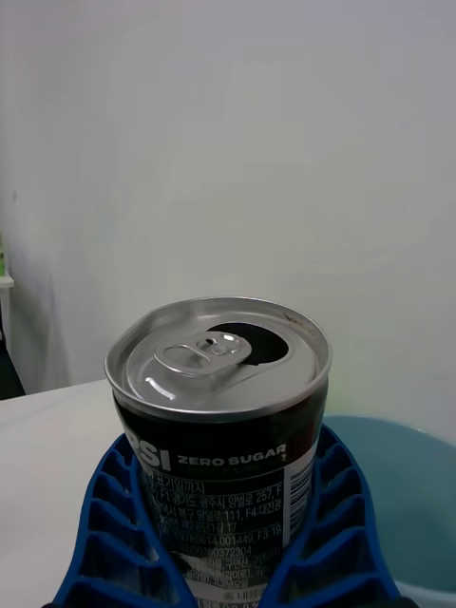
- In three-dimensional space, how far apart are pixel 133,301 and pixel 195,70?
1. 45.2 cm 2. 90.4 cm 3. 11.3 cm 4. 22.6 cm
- 1.
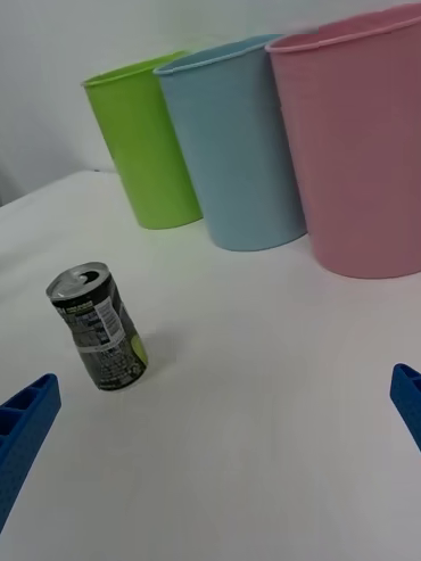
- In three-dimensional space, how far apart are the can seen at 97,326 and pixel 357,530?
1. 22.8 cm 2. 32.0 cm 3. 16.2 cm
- 1.
